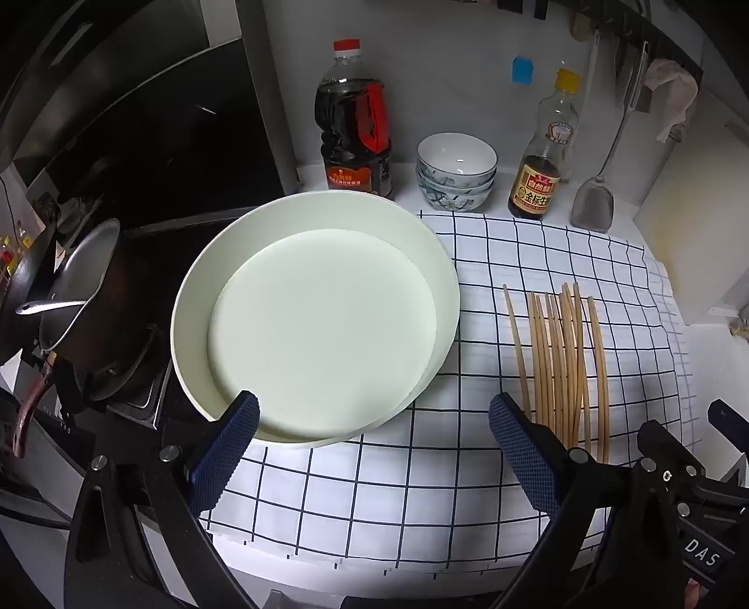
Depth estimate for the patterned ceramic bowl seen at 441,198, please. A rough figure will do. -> 15 inches
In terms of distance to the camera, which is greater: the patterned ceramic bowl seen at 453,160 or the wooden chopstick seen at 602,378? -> The patterned ceramic bowl
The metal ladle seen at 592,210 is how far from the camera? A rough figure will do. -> 14 inches
